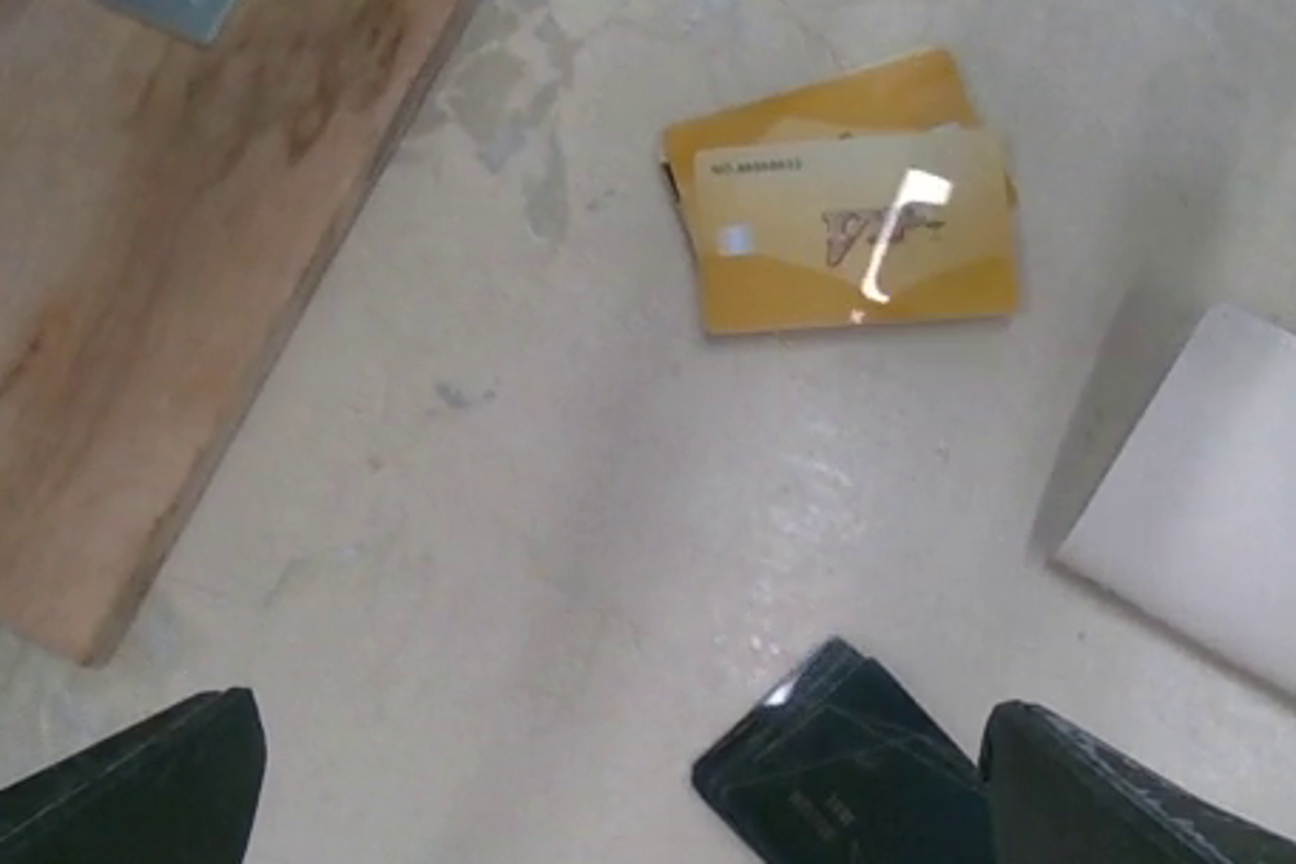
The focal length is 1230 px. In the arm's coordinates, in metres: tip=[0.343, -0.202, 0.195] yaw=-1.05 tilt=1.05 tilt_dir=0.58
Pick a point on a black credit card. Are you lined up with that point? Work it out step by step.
Black credit card: pixel (837, 780)
Going straight down, the gripper lands at: (718, 758)
Error right in the image ≈ 0.031 m
Error up in the image ≈ -0.005 m
Image right, in the arm's axes = (cos(yaw), sin(yaw)) = (cos(-1.05), sin(-1.05)) = (0.498, -0.867)
Image up, in the arm's axes = (-sin(yaw), cos(yaw)) = (0.867, 0.498)
Move = error right · image right + error up · image up = 0.031 · (0.498, -0.867) + (-0.005) · (0.867, 0.498) = (0.011, -0.029) m
New position = tip + move = (0.343, -0.202) + (0.011, -0.029) = (0.354, -0.231) m
Length of the move = √(0.011² + (-0.029)²) = 0.031 m
Lined up (within 0.02 m)? 0.031 ≥ 0.02, so no
